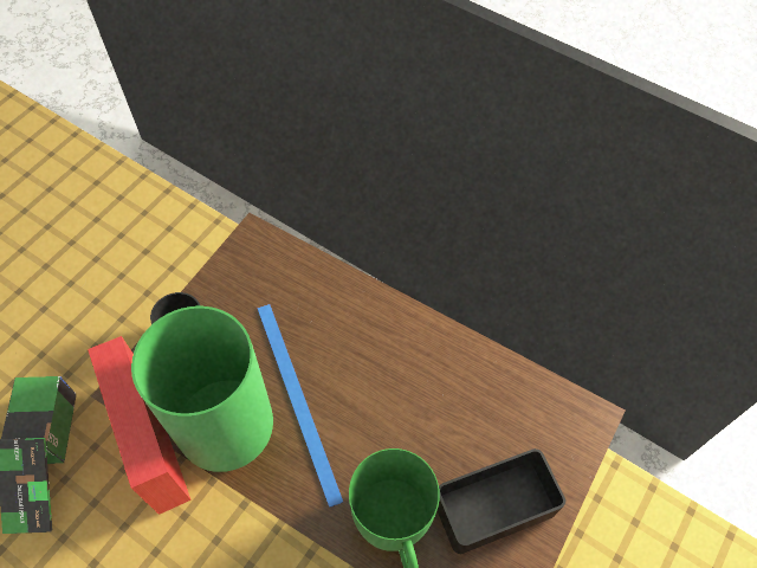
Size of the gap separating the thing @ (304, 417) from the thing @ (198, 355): 2.4 centimeters
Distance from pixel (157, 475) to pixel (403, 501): 26.3 centimeters
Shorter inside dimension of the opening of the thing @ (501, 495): 6.1 centimeters
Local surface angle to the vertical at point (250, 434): 0 deg
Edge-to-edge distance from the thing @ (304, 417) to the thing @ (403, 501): 1.7 centimeters
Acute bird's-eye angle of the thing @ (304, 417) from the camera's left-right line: 68 deg
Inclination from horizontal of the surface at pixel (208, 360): 90 deg
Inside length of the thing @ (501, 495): 11.8 centimeters
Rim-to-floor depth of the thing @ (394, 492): 8.8 centimeters
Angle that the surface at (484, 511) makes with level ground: 0 deg
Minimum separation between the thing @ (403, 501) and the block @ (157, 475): 17.6 centimeters
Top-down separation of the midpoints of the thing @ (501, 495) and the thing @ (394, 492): 11.4 centimeters
